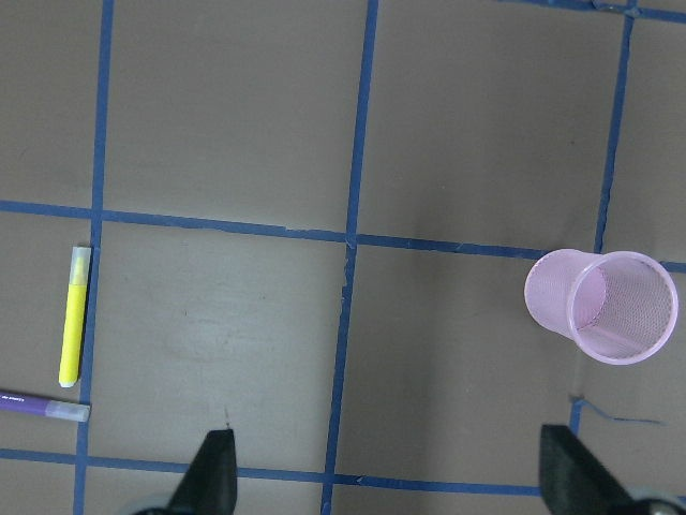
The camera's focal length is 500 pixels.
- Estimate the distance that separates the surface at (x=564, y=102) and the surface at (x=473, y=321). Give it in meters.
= 0.227
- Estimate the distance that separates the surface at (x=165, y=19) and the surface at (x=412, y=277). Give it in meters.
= 0.330
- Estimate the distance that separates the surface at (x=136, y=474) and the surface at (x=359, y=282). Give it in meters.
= 0.288
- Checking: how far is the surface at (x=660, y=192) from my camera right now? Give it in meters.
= 0.484
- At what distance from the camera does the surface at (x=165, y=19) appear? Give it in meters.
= 0.451
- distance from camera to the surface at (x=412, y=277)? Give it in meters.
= 0.480
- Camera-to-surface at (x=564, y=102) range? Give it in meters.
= 0.473
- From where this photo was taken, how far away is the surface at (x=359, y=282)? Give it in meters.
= 0.478
